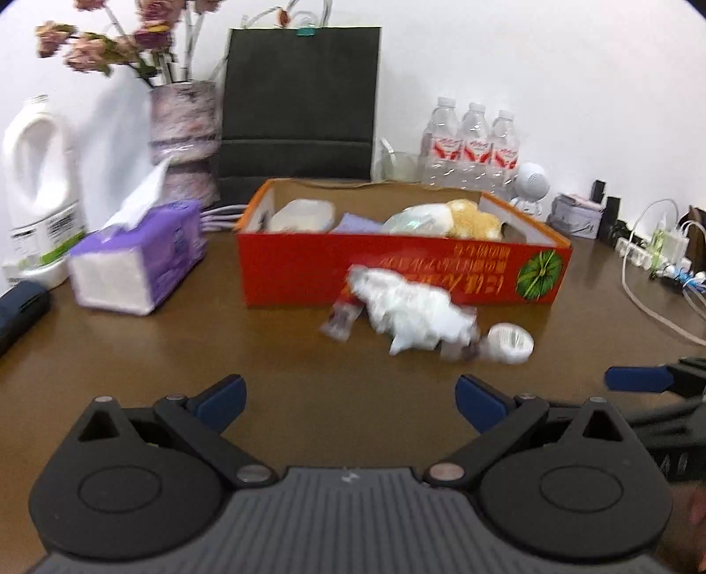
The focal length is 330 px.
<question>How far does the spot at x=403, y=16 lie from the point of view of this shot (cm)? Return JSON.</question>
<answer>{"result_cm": 45.1}</answer>
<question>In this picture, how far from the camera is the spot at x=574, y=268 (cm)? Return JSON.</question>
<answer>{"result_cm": 42.5}</answer>
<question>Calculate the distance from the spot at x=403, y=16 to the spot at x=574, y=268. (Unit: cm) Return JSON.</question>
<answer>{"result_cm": 54.4}</answer>
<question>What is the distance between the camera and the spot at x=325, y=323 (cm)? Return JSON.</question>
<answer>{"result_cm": 26.5}</answer>
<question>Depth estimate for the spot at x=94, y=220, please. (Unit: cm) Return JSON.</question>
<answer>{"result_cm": 62.7}</answer>
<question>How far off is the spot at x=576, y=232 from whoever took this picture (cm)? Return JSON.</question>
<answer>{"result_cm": 59.4}</answer>
